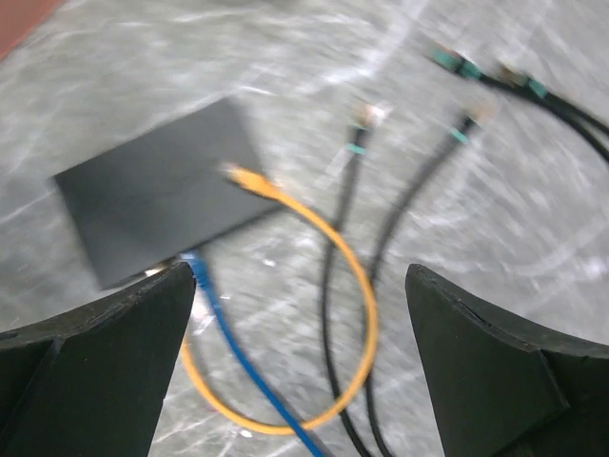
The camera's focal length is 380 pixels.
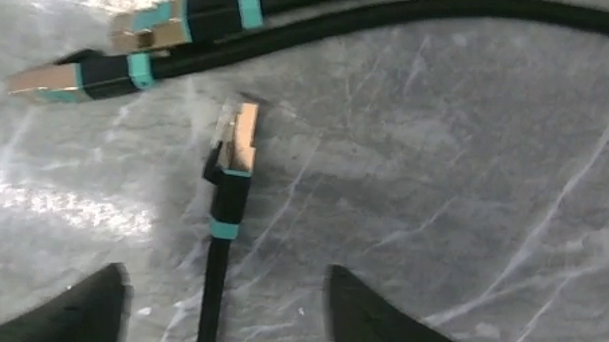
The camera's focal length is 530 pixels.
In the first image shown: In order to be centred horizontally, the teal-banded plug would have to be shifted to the left.
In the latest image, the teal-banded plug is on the left.
